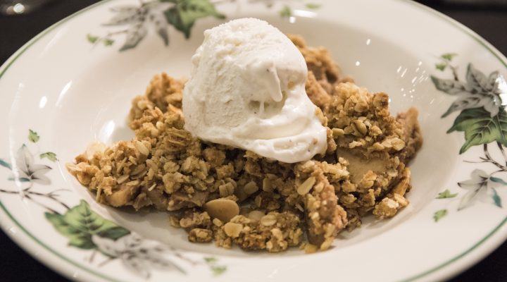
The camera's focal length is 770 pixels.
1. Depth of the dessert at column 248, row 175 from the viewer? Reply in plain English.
Roughly 12.6 in.
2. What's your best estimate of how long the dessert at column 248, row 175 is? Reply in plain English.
Somewhere around 5.7 in.
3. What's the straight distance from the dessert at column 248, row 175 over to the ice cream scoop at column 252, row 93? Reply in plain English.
The distance is about 1.3 in.
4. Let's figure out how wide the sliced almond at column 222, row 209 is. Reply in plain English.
0.3 in, roughly.
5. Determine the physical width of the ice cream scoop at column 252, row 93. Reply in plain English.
Around 2.6 in, I'd say.
